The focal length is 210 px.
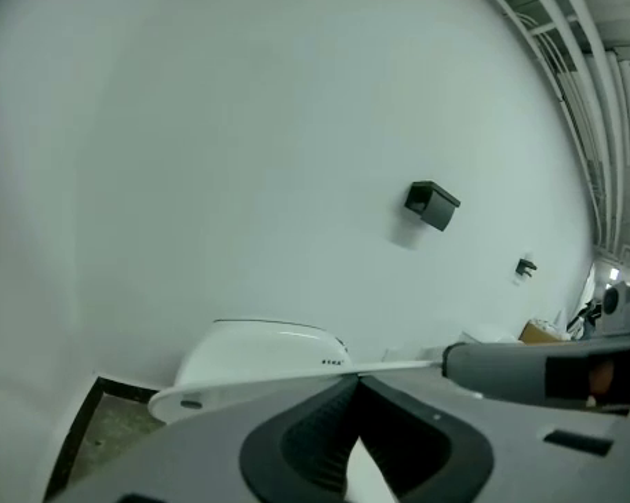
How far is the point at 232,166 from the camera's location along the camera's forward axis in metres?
0.56

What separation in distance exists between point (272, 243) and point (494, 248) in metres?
1.12

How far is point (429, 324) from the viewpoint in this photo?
2.868 feet

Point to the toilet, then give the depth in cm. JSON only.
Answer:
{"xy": [257, 345], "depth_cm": 38.8}

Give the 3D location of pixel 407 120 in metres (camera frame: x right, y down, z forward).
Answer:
(0.303, -0.473, 0.634)

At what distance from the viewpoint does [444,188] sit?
72.6 cm

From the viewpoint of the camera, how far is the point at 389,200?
68.6 centimetres

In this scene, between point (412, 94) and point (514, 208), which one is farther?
point (514, 208)

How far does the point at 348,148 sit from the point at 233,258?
47.8cm

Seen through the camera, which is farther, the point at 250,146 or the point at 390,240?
the point at 390,240

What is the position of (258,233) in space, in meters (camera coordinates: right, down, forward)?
(-0.165, -0.053, 0.618)

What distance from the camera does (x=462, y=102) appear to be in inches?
25.84

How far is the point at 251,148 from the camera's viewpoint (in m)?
0.56

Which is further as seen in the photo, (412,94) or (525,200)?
(525,200)

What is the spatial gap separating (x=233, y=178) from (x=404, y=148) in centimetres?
55.8

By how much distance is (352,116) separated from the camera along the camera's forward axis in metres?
0.60

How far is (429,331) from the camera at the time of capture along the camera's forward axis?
885 mm

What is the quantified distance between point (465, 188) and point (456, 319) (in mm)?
693
